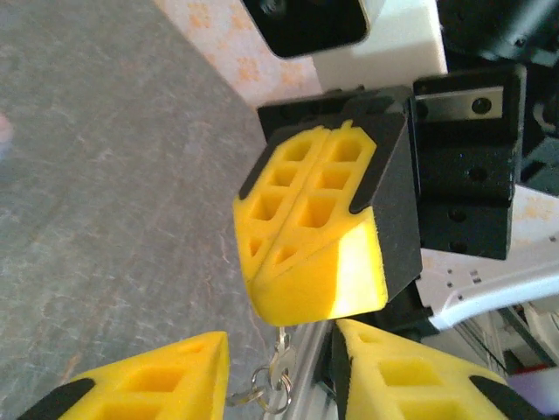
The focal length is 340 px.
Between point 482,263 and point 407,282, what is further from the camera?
point 482,263

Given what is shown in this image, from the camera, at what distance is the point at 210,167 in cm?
52.1

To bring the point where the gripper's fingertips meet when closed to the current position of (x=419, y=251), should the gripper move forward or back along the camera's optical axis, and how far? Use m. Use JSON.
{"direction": "forward", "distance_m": 0.028}

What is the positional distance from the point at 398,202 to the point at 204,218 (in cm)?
38.1

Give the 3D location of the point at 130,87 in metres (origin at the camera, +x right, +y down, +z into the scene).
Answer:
(-0.209, -0.177, 0.493)

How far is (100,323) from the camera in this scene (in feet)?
1.018

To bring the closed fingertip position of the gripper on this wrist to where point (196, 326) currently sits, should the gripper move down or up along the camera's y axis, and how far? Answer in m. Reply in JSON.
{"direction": "down", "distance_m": 0.091}

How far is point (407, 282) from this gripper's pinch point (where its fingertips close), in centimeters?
5.0

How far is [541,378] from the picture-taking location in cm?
66.9

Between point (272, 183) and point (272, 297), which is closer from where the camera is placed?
point (272, 297)

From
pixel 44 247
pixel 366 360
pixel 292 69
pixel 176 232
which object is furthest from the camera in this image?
pixel 292 69

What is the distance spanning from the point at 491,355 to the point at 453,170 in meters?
0.988

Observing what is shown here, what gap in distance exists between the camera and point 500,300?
0.382m

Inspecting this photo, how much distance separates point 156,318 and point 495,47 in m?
0.345

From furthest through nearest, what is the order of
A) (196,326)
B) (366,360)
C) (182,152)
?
(182,152), (196,326), (366,360)

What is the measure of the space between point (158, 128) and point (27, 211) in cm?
21.8

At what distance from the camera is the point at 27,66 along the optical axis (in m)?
0.396

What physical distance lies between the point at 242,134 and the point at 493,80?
540 mm

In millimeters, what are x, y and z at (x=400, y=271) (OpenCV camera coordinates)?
(40, 19, 109)

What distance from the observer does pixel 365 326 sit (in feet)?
0.285

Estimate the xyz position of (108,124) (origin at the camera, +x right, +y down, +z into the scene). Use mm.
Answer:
(-211, -109, 432)

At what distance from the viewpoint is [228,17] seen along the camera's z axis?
667 mm

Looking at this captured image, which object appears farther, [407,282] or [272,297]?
[407,282]

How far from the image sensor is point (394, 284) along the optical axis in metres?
0.106

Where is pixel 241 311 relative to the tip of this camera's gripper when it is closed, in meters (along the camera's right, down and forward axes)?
(-0.043, 0.088, 0.328)

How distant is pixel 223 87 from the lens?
0.665 m

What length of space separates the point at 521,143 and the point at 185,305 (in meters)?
0.341
